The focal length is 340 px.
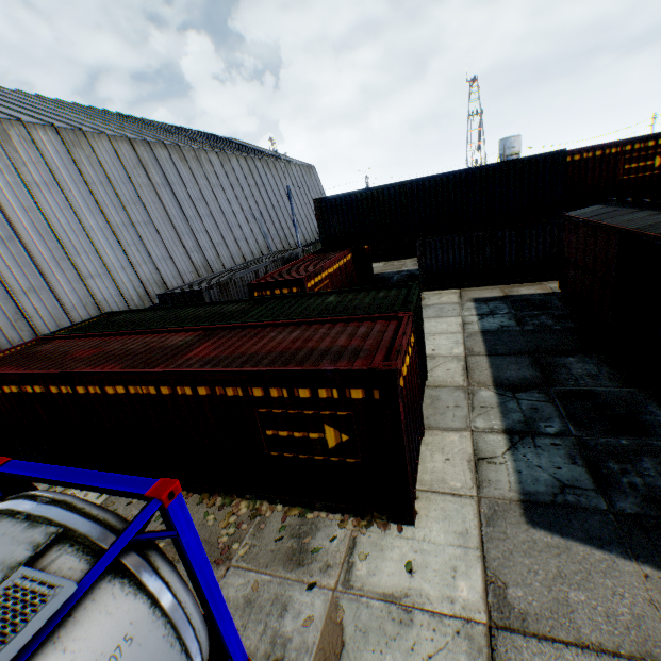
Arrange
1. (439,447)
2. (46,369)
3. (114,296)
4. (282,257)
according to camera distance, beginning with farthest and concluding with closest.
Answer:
(282,257) → (114,296) → (46,369) → (439,447)

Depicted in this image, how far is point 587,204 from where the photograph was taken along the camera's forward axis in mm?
17637

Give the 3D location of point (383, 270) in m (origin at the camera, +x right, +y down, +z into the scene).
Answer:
(4.25, -4.78, 27.09)

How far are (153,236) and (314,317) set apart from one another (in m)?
16.8

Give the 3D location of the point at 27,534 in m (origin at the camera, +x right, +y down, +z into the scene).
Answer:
(-2.82, 1.90, 3.19)

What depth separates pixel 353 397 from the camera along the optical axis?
17.5 ft

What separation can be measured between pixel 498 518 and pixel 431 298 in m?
13.4

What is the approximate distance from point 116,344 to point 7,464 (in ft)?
17.6

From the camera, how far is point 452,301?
55.2ft

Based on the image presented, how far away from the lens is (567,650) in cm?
402

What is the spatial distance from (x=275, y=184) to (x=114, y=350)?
104 feet

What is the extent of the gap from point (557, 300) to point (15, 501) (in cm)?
1727

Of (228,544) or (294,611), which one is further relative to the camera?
(228,544)

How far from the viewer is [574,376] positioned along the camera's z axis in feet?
30.0

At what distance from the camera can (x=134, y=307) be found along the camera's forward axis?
59.0 ft

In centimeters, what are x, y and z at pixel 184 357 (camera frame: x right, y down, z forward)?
(-311, 56, 728)

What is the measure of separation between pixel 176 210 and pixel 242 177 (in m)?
10.4

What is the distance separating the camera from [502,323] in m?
13.3

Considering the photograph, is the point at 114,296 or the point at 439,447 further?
the point at 114,296

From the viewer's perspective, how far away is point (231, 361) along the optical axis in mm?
6601

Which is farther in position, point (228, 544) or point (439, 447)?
point (439, 447)

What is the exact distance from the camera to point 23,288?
13.8 m

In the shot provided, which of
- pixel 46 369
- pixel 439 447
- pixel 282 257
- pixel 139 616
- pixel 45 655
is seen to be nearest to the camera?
pixel 45 655
